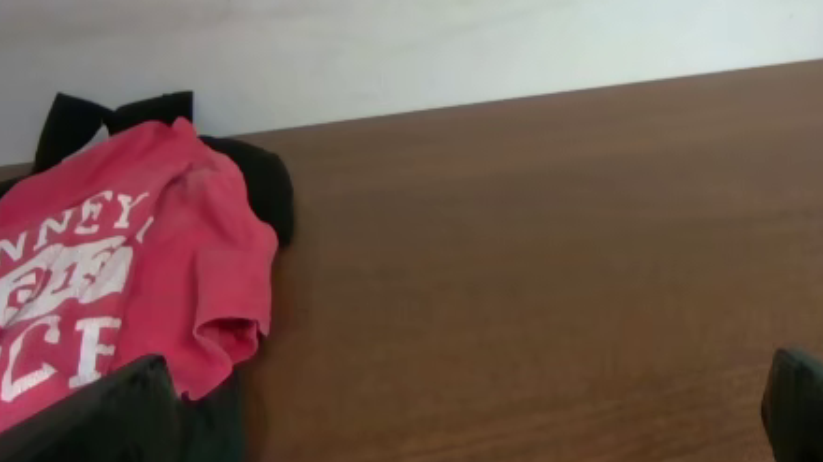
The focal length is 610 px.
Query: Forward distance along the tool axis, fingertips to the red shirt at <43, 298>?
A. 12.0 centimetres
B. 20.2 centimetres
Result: B
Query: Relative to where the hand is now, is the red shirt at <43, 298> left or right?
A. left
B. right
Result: A
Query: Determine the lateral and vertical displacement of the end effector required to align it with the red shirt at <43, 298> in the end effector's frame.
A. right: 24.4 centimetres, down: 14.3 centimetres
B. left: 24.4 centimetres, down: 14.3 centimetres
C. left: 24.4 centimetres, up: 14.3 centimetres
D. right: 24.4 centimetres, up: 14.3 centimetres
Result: B
